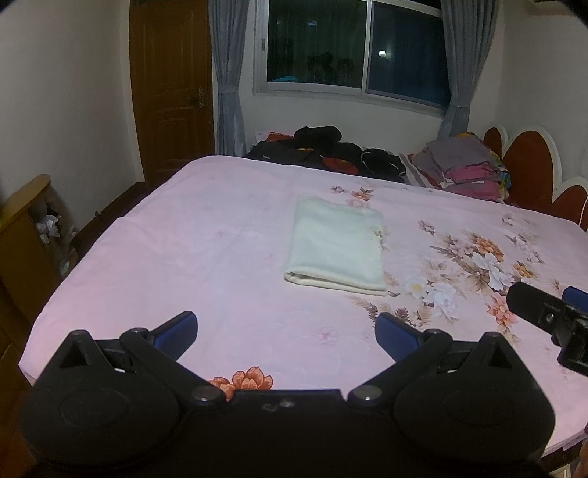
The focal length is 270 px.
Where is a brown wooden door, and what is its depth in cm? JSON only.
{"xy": [173, 85], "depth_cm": 191.1}
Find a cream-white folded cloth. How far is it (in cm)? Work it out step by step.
Pixel: (336, 246)
Edges: (291, 238), (382, 251)
Size in the image = sqrt((382 - 291)^2 + (251 - 238)^2) = 92 px
True size ≈ 17.4 cm
Depth = focal length * true size / size in the image = 270 * 17.4 / 92 = 51.1 cm
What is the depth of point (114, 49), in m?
1.589
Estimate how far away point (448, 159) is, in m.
1.601
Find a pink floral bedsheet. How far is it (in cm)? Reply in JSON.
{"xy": [184, 239], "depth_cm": 53.2}
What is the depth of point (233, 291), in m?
0.438
